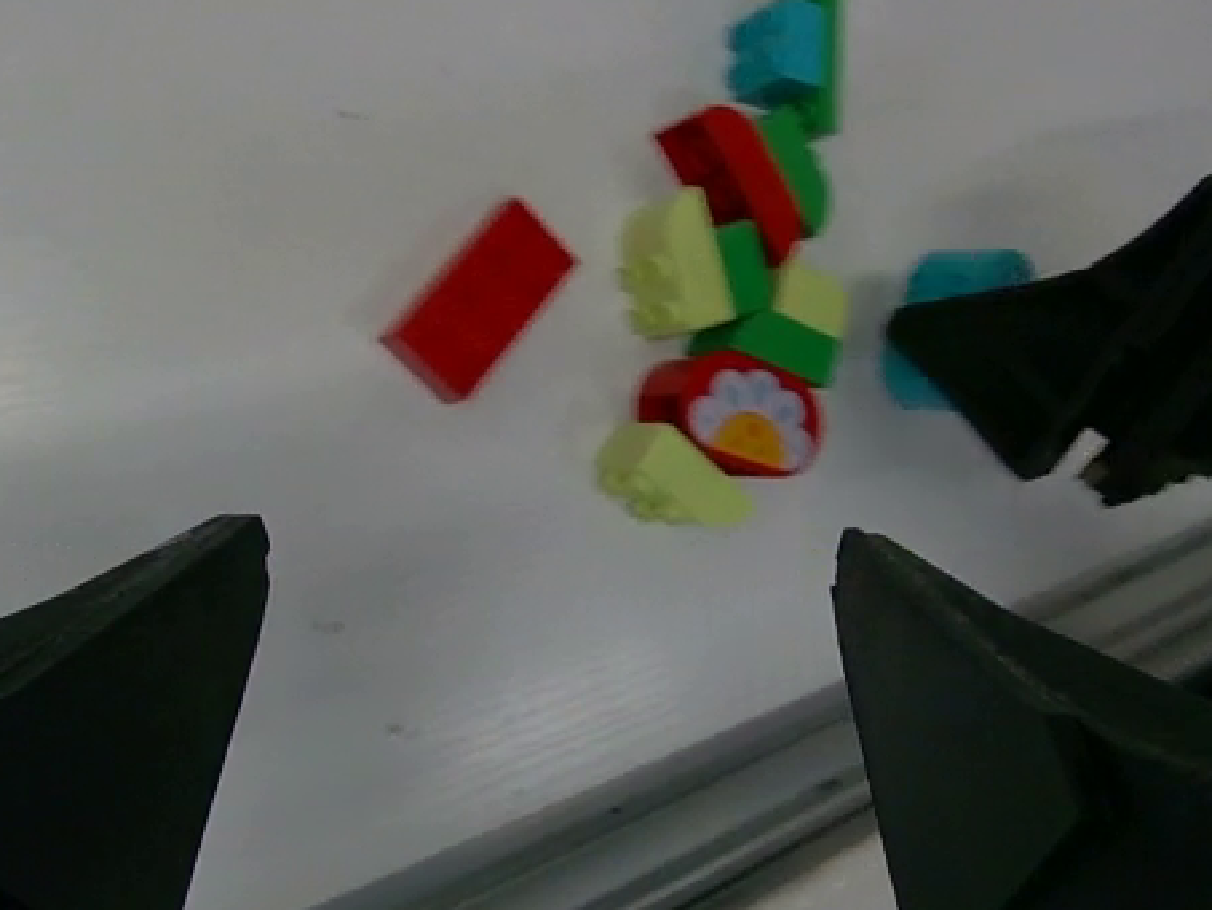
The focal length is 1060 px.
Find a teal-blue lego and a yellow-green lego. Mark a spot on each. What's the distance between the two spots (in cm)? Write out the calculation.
Teal-blue lego: at (779, 46), depth ~ 38.5 cm
Yellow-green lego: at (654, 472), depth ~ 34.9 cm
Gap across the image ~ 16.2 cm
Depth gap = 38.5 - 34.9 = 3.6 cm
Distance = sqrt(gap across the image**2 + depth gap**2) = sqrt(16.2**2 + 3.6**2) = 16.6 cm
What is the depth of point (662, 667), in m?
0.386
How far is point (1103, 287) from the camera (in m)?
0.299
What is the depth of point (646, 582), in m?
0.383
